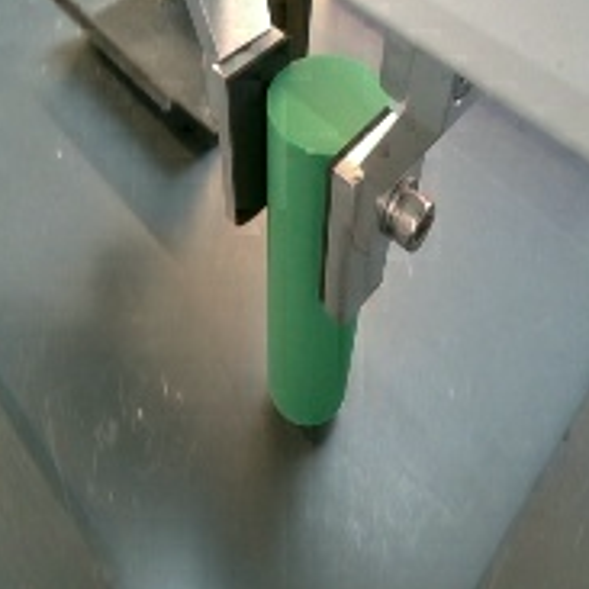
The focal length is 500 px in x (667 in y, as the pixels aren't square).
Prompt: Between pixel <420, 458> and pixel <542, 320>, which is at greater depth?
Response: Pixel <542, 320>.

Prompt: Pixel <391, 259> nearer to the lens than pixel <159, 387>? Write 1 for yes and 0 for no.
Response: 0

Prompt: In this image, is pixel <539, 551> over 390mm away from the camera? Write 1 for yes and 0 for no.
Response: 0

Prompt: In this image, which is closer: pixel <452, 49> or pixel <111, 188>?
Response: Pixel <452, 49>.

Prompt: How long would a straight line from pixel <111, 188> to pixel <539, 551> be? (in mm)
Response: 234mm.

